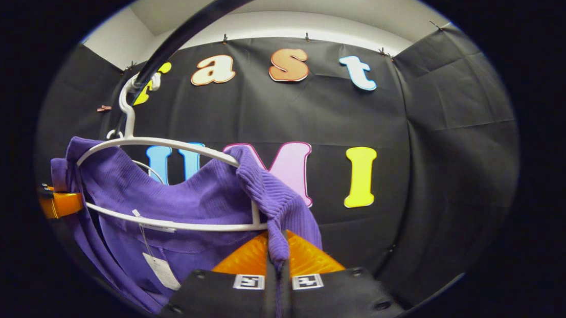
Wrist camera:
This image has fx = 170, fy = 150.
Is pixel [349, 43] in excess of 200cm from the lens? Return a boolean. False
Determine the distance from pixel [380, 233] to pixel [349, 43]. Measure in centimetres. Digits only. 136.7
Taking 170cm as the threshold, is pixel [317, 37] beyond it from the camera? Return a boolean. False
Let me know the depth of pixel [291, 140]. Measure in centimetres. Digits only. 65.5
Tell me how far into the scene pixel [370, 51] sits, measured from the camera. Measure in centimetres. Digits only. 76.7
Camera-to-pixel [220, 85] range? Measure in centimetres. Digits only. 66.0
